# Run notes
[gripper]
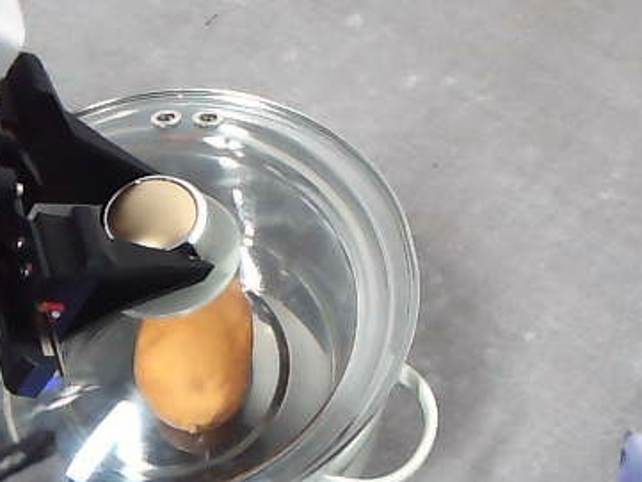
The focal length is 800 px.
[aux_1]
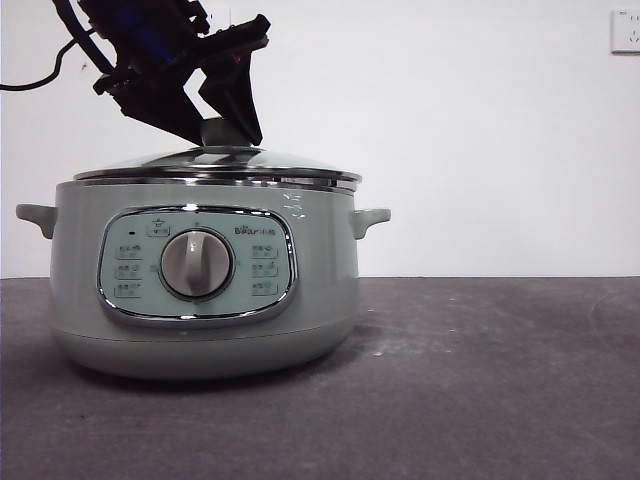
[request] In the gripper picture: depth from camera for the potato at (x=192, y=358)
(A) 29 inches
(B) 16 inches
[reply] B
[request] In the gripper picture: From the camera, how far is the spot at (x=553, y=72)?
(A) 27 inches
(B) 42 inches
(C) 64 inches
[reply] A
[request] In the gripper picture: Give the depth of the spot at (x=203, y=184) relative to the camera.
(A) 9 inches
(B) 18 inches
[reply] B
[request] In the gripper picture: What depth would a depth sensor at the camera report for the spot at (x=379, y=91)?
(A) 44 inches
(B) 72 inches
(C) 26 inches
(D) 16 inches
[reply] C
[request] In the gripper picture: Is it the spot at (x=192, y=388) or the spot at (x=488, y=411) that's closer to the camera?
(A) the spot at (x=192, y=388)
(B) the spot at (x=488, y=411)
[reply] A
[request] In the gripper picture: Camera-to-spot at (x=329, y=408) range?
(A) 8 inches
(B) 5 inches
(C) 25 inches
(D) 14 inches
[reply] D
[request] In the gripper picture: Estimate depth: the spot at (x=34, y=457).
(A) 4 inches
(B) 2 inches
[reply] A
